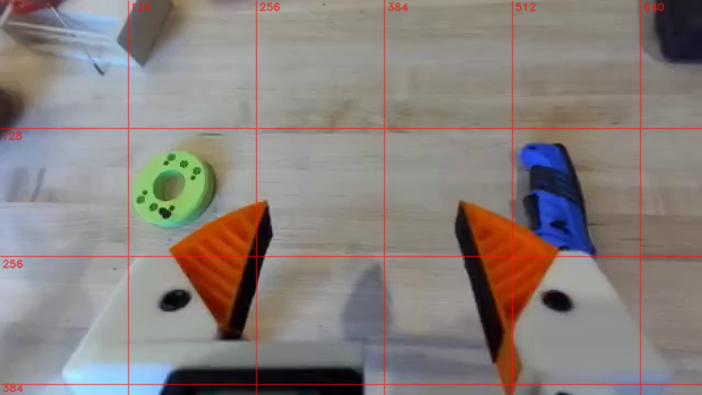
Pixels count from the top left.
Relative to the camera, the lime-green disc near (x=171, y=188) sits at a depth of 46.5 centimetres.
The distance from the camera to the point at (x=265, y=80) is 50.5 centimetres.
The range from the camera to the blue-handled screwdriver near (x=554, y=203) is 37.5 centimetres.
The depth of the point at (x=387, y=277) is 40.6 centimetres.
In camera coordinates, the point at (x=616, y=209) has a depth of 40.3 centimetres.
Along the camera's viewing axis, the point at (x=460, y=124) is 45.3 centimetres out.
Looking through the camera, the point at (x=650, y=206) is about 40.0 centimetres away.
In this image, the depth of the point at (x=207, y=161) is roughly 47.5 centimetres.
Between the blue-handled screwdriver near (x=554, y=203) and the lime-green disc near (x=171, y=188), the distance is 40.9 centimetres.
